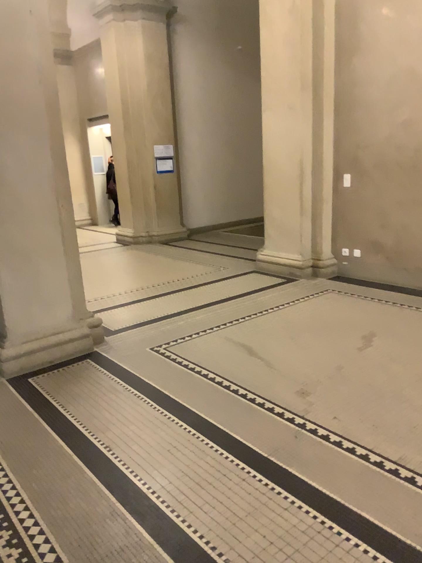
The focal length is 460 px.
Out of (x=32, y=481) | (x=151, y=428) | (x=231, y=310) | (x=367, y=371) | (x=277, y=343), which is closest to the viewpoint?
(x=32, y=481)

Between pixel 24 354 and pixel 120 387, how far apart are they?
0.88m

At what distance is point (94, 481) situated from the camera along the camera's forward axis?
222 centimetres

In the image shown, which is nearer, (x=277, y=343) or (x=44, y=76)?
(x=44, y=76)

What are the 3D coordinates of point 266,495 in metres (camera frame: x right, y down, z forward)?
(0.25, 0.98, 2.07)

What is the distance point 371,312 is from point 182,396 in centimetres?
220

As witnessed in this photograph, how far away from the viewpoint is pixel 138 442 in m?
2.52

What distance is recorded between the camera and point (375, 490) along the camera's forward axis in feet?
6.77

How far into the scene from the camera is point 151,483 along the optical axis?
218cm

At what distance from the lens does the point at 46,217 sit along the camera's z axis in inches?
139

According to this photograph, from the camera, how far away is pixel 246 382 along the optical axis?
10.3 feet

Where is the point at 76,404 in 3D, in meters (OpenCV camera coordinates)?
(-0.85, 0.82, 2.95)

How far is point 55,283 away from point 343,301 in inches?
108

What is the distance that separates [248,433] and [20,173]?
2407 mm

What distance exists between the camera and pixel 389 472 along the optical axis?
7.11ft

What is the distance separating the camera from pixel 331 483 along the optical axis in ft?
6.96

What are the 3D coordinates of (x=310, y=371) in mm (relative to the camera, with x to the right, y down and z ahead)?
(702, 677, 3256)

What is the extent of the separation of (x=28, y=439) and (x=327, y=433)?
65.4 inches

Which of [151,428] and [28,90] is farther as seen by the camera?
[28,90]

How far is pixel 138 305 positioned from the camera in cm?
482

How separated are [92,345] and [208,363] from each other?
41.6 inches

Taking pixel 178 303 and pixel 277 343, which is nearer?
pixel 277 343

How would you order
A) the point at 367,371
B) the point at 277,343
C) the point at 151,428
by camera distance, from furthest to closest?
the point at 277,343
the point at 367,371
the point at 151,428
